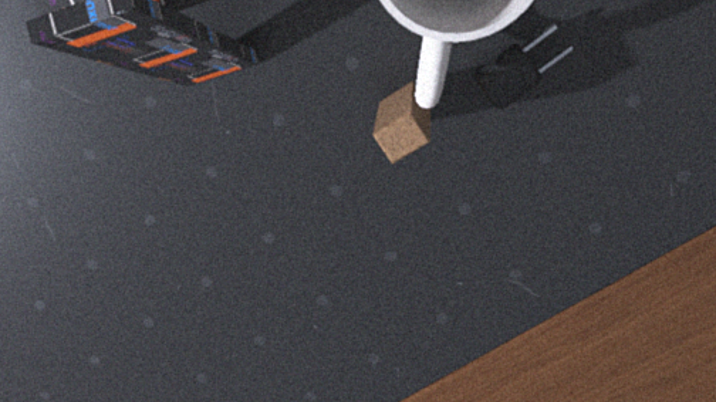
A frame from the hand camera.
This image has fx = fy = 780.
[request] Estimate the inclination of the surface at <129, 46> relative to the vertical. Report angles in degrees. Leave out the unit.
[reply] 21
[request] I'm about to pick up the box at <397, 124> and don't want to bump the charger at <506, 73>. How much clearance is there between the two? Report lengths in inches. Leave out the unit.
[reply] 1
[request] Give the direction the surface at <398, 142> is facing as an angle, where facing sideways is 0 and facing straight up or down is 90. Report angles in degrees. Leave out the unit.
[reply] 90
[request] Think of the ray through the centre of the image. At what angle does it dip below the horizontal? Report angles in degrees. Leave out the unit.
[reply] 67
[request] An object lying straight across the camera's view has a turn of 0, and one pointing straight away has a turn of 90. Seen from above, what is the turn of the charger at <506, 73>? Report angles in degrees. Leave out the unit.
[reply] 40
